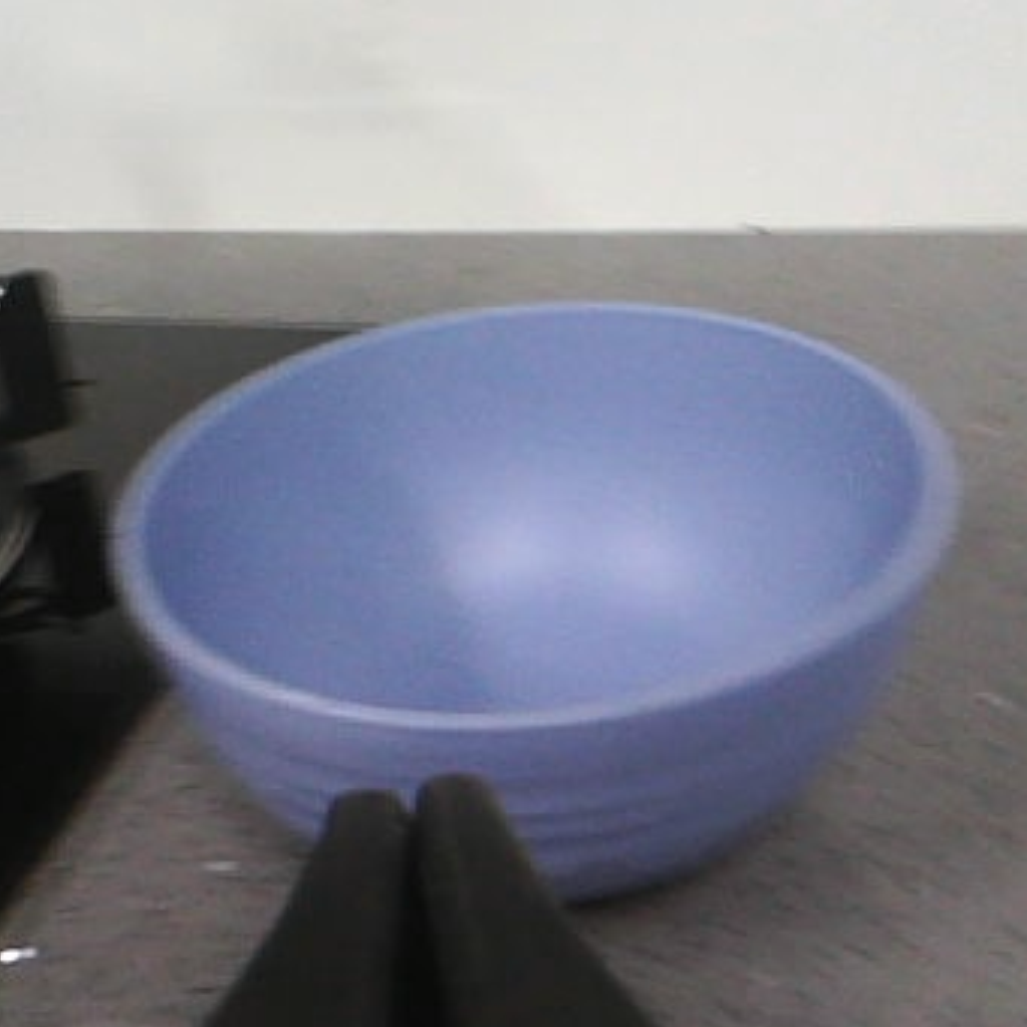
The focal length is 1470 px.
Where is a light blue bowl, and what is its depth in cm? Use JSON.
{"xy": [594, 555], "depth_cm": 33.7}
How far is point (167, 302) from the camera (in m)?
0.550
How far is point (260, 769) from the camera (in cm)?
23.2
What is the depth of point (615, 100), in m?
0.537
